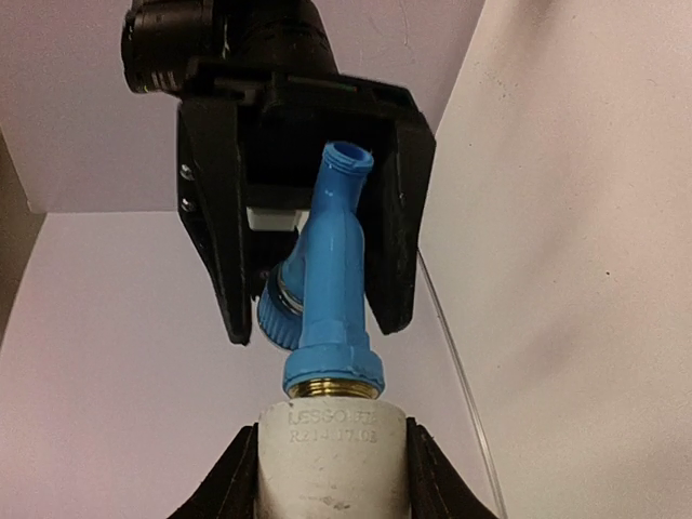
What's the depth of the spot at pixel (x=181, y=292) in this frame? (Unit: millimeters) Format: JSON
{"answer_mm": 698}
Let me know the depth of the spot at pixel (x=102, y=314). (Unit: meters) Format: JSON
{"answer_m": 0.626}
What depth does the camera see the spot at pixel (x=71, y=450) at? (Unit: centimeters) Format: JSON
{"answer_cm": 44.4}
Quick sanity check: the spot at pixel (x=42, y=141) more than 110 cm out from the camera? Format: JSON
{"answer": false}
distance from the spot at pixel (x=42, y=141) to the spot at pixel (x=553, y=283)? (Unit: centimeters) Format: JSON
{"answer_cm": 98.8}
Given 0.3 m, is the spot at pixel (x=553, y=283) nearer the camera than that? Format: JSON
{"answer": false}
